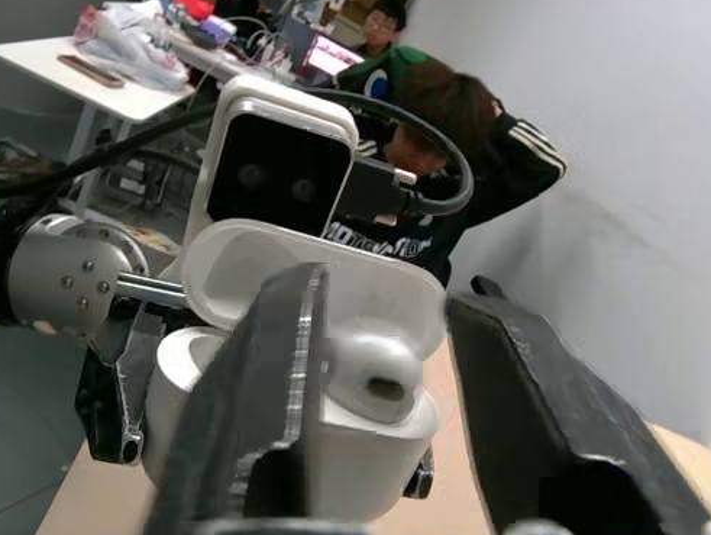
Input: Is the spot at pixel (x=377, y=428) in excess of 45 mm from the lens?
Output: Yep.
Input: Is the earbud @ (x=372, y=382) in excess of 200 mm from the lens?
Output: Nope.
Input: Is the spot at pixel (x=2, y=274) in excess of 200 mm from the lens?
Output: Yep.
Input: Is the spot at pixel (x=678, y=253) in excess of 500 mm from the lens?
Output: Yep.
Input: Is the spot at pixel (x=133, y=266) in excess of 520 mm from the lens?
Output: Nope.
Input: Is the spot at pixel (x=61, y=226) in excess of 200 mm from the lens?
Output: Yep.
